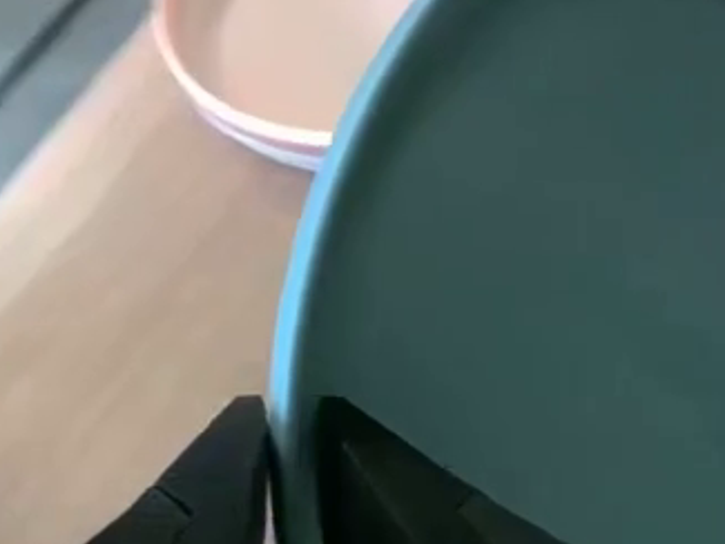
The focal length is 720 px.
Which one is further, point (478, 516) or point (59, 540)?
point (59, 540)

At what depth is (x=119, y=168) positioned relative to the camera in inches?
11.87

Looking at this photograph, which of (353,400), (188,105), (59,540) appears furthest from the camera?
(188,105)

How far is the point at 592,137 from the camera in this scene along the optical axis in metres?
0.130

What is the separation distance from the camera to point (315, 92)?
1.019 ft

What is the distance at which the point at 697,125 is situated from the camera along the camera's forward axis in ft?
0.458

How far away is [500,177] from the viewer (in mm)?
123

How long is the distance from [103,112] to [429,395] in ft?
0.841

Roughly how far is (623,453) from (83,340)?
199 millimetres

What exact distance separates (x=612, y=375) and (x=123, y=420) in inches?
6.77

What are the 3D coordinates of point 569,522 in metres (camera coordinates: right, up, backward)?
(0.034, -0.042, -0.125)

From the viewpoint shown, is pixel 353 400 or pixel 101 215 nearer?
pixel 353 400

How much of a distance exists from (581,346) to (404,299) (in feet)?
0.112

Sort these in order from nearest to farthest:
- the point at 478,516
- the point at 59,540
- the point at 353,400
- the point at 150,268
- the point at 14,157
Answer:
1. the point at 478,516
2. the point at 353,400
3. the point at 59,540
4. the point at 150,268
5. the point at 14,157

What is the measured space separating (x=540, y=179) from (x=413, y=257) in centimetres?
2.7

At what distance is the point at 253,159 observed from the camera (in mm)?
296

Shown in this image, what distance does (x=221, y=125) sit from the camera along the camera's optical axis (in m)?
0.292

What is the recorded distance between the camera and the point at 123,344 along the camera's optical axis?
0.259 meters

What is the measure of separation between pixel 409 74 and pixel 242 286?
0.556 feet

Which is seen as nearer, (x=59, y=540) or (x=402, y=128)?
(x=402, y=128)

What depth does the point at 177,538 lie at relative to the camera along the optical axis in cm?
6.1

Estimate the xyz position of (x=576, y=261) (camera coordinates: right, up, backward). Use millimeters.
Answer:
(35, 2, -130)

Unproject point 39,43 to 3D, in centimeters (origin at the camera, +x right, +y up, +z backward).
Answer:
(-90.8, 64.9, -193.7)
